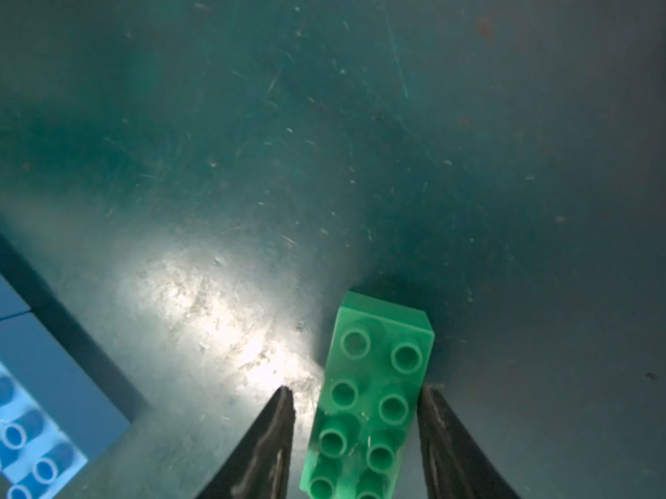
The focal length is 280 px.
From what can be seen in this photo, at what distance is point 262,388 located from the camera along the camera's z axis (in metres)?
0.123

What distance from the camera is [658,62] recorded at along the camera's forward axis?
9.5 cm

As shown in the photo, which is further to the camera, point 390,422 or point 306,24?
point 306,24

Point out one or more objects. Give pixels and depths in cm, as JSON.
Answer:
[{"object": "desk", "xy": [331, 151], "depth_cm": 11.1}, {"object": "studded green brick", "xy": [383, 346], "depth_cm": 8.8}]

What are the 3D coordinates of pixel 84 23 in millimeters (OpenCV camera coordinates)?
(-103, -87, 119)

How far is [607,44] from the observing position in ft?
0.318

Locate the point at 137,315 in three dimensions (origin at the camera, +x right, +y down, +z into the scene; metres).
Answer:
(-0.086, 0.027, 0.127)

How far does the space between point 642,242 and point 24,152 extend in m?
0.255

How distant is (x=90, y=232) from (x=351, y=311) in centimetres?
12.1

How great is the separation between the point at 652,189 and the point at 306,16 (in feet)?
0.470

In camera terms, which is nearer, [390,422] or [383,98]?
[390,422]

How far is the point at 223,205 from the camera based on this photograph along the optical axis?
119mm

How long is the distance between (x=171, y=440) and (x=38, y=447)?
4.4 centimetres

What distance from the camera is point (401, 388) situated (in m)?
0.088

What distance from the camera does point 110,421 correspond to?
12.4cm

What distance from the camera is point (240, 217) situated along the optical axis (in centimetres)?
11.8

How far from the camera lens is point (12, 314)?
0.122m
